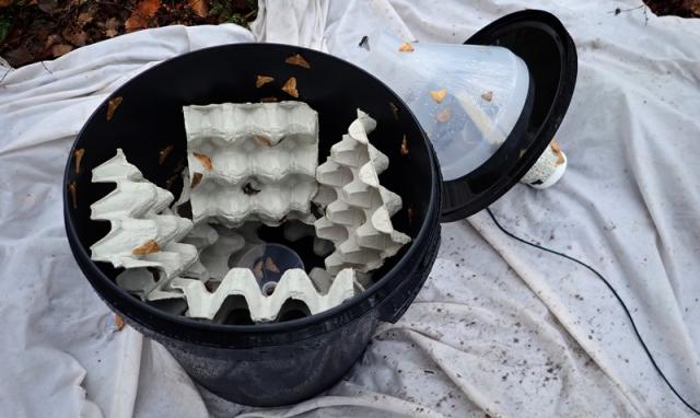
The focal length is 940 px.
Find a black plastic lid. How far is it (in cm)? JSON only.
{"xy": [535, 113], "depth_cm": 129.8}
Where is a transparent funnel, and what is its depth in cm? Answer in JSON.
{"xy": [453, 93], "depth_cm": 130.4}
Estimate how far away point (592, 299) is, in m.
1.375
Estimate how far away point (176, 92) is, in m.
1.285
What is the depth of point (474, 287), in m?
1.403
